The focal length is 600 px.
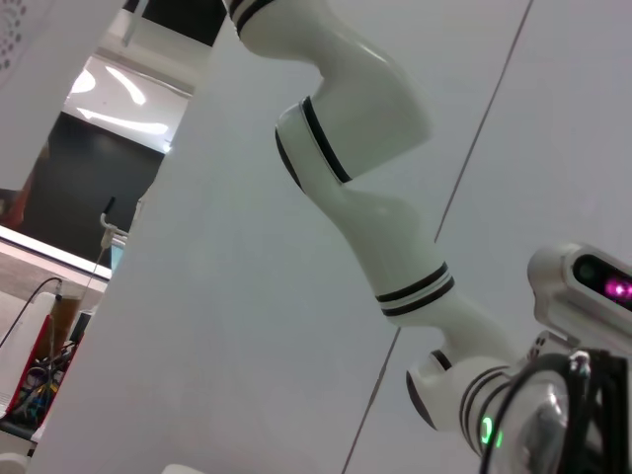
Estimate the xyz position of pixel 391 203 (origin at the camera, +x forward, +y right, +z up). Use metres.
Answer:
(0.441, 0.051, 0.026)

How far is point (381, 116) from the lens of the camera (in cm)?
40.4

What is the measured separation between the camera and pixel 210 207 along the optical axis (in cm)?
73.9

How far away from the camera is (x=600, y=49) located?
77.0cm

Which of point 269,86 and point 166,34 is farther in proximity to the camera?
point 166,34

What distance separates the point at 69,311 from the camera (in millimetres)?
2508

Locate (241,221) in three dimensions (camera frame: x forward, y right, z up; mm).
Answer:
(737, -100, 21)

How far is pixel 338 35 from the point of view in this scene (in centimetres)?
40.6

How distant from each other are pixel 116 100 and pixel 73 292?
1.682 meters

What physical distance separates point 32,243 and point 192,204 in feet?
11.574

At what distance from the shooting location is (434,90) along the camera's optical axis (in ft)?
2.495

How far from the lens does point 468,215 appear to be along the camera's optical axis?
2.448 feet

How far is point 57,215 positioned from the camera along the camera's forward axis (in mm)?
3877

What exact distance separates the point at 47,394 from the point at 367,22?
206.8 cm

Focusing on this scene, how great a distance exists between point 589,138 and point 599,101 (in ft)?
0.166

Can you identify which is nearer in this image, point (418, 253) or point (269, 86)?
point (418, 253)

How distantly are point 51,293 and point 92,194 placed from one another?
1584 mm

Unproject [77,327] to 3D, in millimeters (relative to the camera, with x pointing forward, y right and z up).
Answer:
(2549, -1036, -376)

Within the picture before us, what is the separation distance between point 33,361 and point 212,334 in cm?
191.0

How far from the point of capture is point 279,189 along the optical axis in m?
0.743

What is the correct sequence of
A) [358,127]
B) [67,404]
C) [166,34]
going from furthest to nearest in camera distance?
[166,34], [67,404], [358,127]

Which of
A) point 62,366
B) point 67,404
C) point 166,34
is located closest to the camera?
point 67,404

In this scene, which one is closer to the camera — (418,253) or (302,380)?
(418,253)
